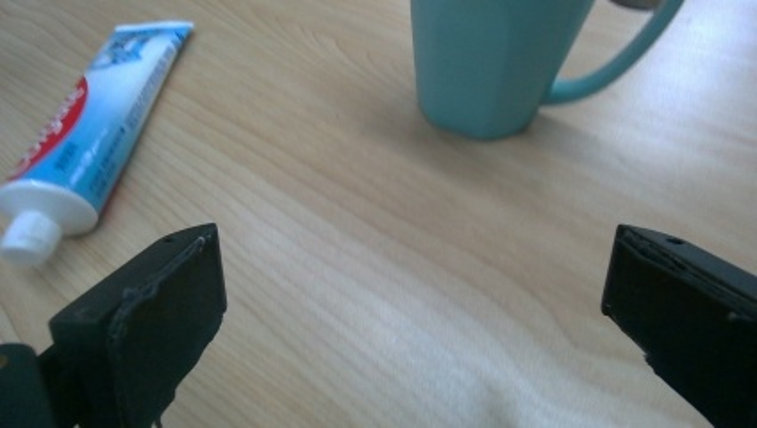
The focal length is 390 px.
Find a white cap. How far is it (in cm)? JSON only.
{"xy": [33, 234], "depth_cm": 16.3}
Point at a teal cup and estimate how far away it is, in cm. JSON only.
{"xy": [493, 45], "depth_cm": 16.7}
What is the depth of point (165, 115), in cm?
24.4
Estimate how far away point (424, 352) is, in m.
0.15
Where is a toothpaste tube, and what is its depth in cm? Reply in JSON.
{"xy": [56, 189], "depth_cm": 16.9}
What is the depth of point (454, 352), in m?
0.15
